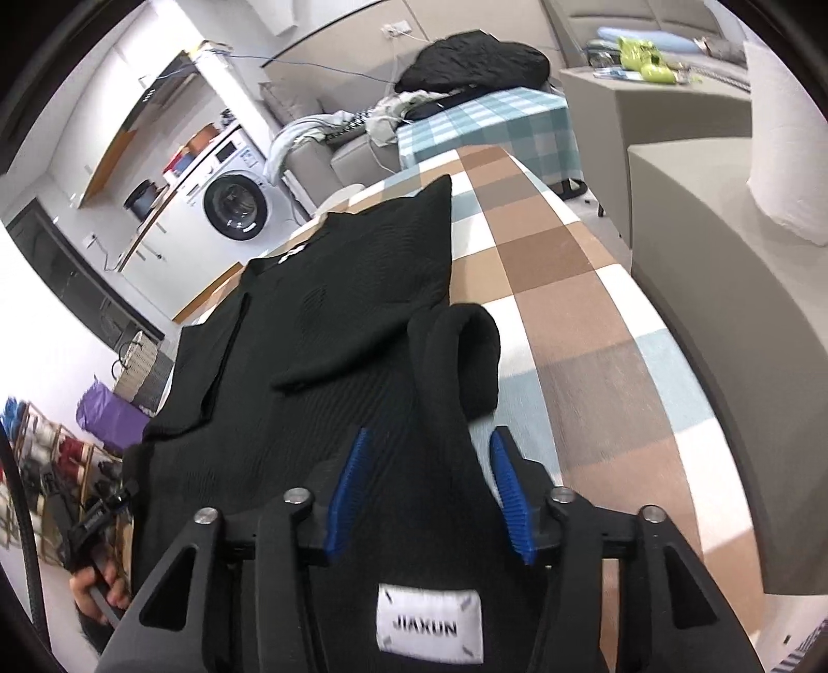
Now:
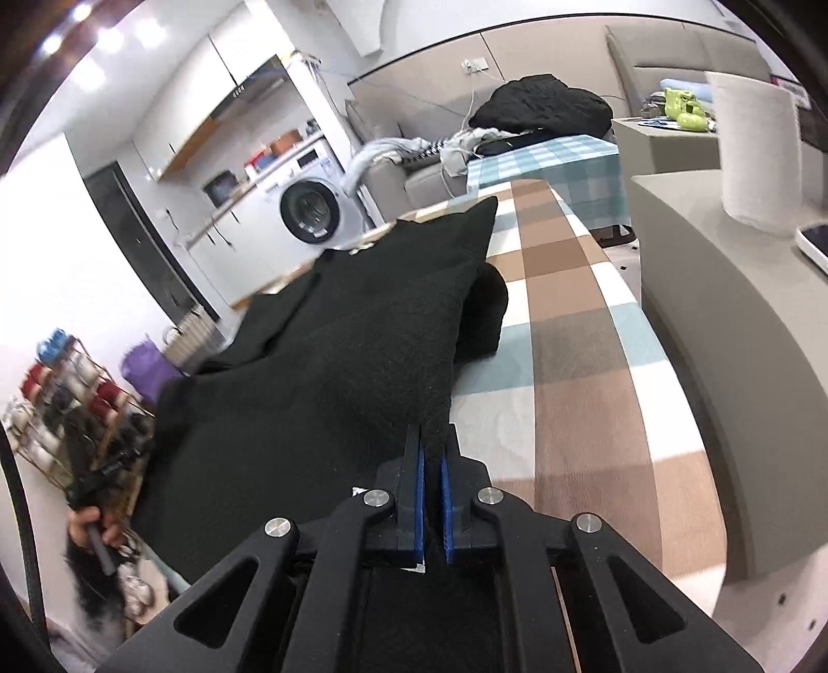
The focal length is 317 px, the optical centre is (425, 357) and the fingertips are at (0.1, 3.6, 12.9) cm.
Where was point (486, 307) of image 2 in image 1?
[478, 345]
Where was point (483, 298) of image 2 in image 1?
[473, 338]
